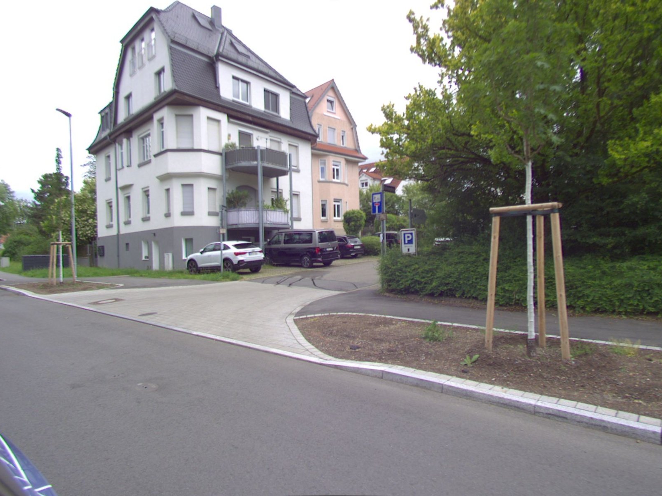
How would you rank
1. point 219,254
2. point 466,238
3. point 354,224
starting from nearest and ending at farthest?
point 466,238 → point 219,254 → point 354,224

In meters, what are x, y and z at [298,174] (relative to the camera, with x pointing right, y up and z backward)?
(-2.31, 5.01, -29.05)

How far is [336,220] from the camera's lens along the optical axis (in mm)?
36936

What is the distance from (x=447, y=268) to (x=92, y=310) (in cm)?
930

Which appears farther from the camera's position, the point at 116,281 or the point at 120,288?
the point at 116,281

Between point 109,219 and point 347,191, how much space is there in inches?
781

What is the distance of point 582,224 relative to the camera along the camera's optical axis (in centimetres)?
920

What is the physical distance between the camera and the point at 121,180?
27.3 m

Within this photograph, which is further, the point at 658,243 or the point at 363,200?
the point at 363,200

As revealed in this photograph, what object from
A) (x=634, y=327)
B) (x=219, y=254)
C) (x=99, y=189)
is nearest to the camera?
(x=634, y=327)

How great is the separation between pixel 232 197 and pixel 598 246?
1865 centimetres

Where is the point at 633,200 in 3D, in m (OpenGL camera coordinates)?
(5.93, 0.90, -8.02)

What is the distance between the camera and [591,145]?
32.1ft

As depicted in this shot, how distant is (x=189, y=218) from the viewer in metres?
22.6

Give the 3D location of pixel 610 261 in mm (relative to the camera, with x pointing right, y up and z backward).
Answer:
(5679, -270, -8315)

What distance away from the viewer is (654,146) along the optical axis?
6.50 m

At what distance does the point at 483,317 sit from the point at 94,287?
14857 millimetres

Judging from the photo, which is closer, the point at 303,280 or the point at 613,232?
the point at 613,232

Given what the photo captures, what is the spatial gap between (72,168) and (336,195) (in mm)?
20945

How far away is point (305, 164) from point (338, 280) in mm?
15282

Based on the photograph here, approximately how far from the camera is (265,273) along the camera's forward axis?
2011 centimetres

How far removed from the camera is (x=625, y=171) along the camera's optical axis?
338 inches

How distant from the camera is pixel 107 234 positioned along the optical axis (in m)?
30.6
